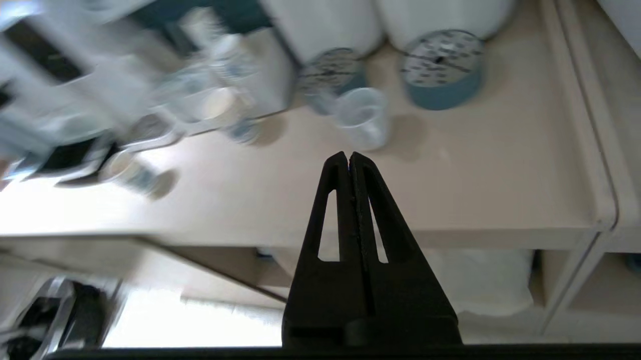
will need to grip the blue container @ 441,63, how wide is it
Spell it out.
twelve centimetres
